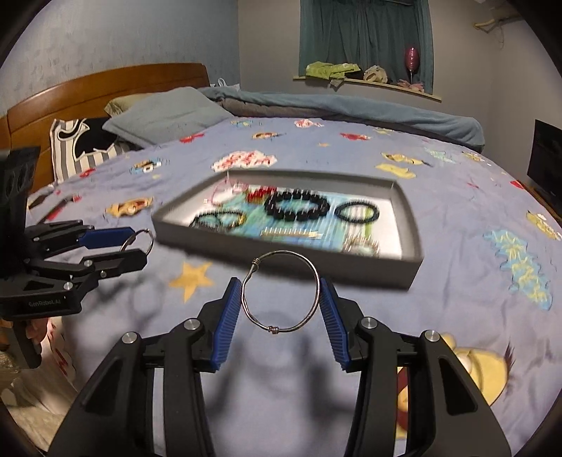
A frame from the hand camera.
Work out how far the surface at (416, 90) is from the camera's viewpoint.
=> About 1.586 metres.
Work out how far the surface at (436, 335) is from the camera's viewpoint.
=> About 0.061 metres.
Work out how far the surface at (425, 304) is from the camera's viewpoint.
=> About 0.142 metres.
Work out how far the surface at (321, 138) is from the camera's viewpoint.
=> About 0.702 metres.
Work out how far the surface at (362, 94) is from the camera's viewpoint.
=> About 1.812 metres.
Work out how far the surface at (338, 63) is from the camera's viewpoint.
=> About 2.063 metres.
